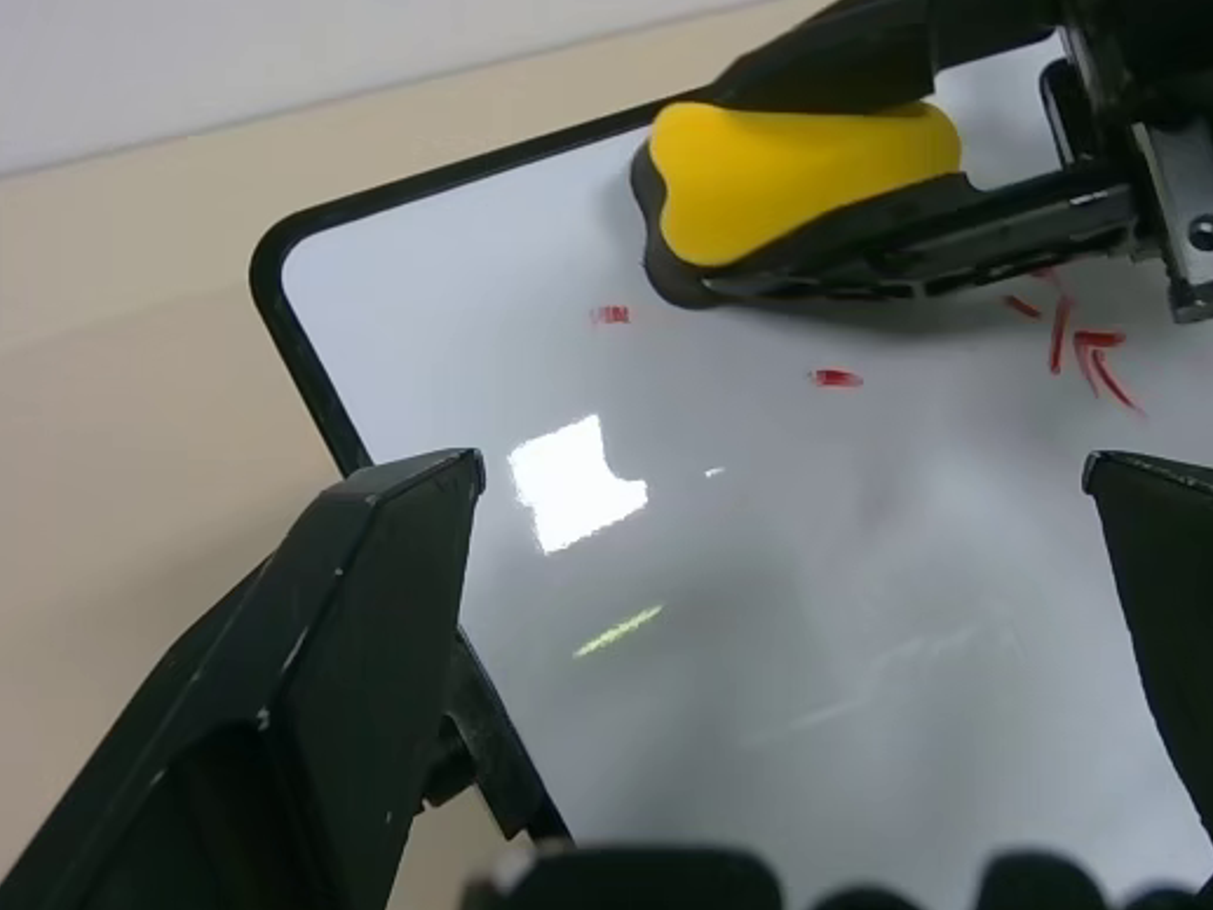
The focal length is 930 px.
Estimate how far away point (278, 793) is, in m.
0.061
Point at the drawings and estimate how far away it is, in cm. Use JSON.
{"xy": [1087, 338], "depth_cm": 19.2}
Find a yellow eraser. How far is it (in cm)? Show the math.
Position in the image: (831, 165)
Endpoints: (662, 185), (918, 185)
Size in pixels = 918 - 662 = 256 px
Physical size ~ 4.5 cm
Distance from the camera = focal length * physical size / size in pixels = 930 * 4.5 / 256 = 16.3 cm
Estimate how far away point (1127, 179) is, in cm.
15.1
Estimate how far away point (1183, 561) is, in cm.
8.5
